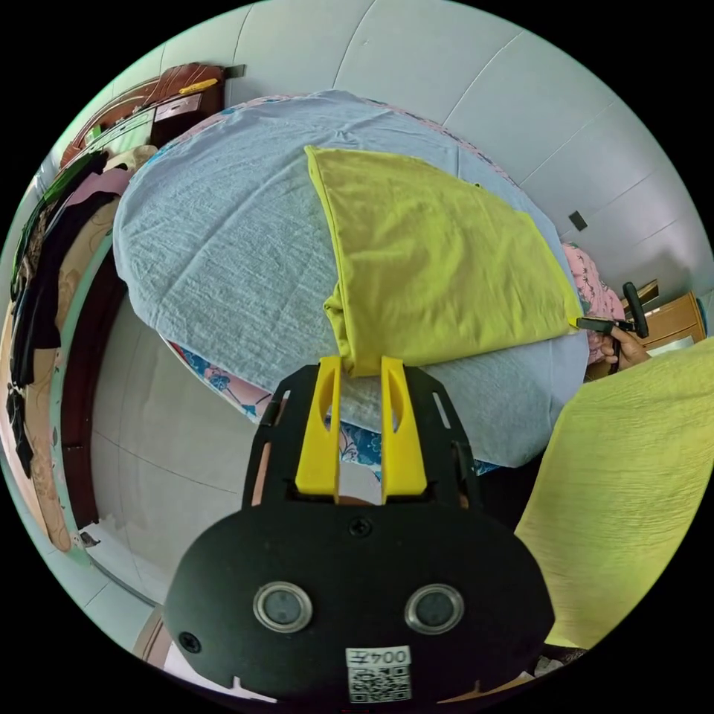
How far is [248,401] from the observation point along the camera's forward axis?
6.95 inches

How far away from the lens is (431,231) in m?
0.282

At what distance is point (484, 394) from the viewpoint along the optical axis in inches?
10.18

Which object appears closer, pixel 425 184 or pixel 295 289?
pixel 295 289

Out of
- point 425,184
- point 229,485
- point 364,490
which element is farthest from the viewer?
point 364,490

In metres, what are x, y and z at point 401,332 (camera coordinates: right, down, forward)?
(0.044, -0.035, 0.221)

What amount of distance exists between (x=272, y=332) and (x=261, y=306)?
3.1cm

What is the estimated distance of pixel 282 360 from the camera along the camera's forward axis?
0.193 meters

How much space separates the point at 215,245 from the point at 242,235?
3.6 centimetres

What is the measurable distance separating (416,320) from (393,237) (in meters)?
0.124

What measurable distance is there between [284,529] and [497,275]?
0.438 meters

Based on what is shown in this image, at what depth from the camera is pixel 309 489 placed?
6.0 centimetres

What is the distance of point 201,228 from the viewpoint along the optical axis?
0.191 meters

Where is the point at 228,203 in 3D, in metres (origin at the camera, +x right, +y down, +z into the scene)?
(-0.184, -0.226, 0.208)

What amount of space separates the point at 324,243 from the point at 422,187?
0.870 ft

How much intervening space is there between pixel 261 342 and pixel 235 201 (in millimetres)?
223

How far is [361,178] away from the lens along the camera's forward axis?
0.267 metres

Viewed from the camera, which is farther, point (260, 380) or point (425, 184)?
point (425, 184)

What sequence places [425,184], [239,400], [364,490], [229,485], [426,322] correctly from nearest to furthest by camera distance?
[239,400]
[426,322]
[425,184]
[229,485]
[364,490]

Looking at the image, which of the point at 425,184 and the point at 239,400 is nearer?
the point at 239,400

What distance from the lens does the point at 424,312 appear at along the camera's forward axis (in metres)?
0.239

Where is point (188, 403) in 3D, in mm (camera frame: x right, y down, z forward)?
(-913, 207, 888)

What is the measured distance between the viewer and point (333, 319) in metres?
0.212
